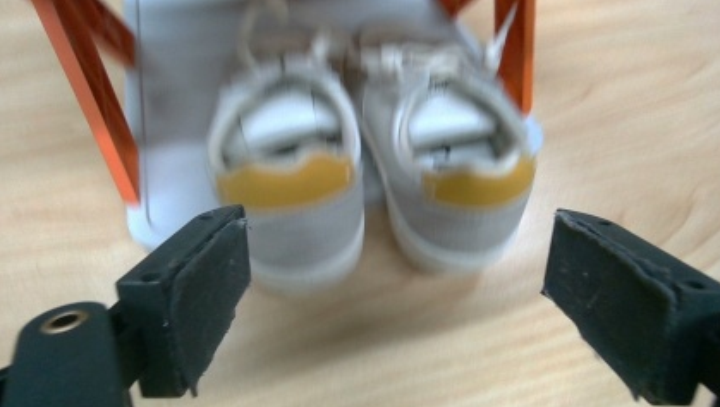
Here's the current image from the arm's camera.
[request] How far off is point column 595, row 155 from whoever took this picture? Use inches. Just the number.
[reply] 9.4
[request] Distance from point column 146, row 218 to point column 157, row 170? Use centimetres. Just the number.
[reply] 3.1
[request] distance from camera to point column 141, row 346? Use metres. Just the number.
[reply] 0.064
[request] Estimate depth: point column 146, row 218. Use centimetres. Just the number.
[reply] 19.0
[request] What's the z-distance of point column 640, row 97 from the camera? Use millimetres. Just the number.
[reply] 271
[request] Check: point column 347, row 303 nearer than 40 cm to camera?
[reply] yep
